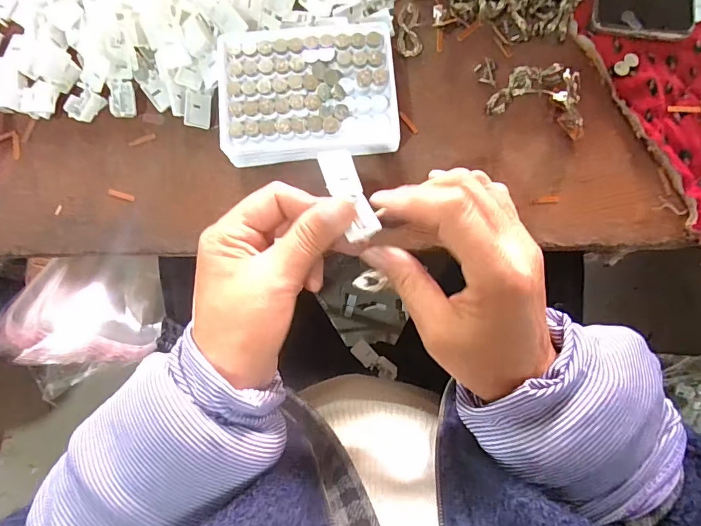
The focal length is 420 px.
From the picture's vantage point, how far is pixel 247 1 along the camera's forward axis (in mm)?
329

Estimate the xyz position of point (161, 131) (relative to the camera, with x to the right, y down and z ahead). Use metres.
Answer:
(-0.155, -0.107, 0.340)

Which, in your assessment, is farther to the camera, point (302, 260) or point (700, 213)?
point (700, 213)

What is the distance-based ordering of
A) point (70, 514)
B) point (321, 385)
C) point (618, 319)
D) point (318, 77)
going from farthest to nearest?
point (618, 319), point (321, 385), point (318, 77), point (70, 514)

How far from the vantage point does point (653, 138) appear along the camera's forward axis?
0.336 meters

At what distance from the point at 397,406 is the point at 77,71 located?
1.259ft

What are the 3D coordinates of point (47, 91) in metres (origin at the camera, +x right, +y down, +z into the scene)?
(-0.245, -0.138, 0.333)

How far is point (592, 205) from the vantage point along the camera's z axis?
13.20 inches

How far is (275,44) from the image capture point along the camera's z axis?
1.039 feet

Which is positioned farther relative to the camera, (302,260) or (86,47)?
(86,47)

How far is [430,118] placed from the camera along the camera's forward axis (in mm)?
344

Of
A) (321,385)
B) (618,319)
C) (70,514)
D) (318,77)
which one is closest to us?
(70,514)

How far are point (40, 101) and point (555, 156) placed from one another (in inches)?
16.28

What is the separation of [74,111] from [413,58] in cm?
28.1

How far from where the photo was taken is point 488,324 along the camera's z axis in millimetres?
214

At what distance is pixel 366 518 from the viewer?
22.3cm

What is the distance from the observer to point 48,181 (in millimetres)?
332

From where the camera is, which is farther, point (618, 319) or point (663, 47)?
point (618, 319)

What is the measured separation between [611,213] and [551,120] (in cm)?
8.7

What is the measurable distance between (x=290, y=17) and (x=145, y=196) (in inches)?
7.34

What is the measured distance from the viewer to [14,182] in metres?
0.331

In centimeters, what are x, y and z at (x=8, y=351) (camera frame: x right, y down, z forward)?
(-56.3, 14.6, 67.7)

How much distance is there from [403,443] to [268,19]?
353 mm
